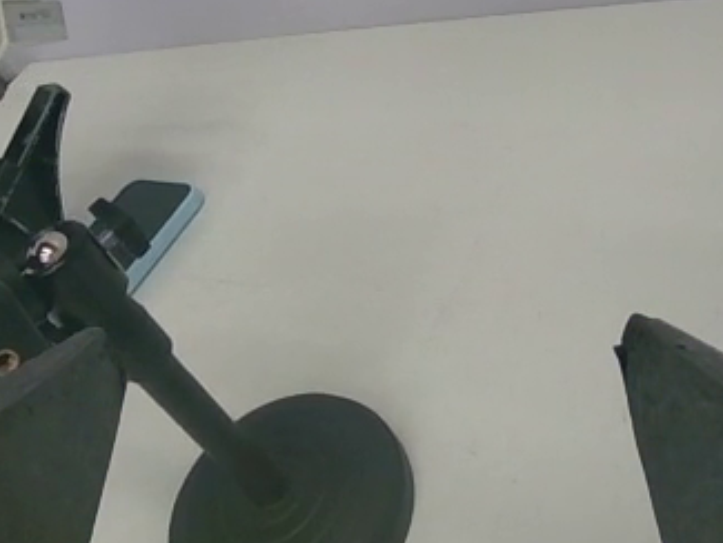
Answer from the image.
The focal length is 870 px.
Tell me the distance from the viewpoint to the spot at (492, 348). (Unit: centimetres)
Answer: It's 40.6cm away.
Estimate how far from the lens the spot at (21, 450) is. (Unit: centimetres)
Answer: Depth: 10.9cm.
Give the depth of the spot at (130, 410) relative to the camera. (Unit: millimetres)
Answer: Its depth is about 473mm.
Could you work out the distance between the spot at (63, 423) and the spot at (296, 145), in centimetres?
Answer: Close to 47.7cm.
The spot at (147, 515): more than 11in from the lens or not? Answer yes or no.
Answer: yes
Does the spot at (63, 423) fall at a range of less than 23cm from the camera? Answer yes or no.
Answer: yes
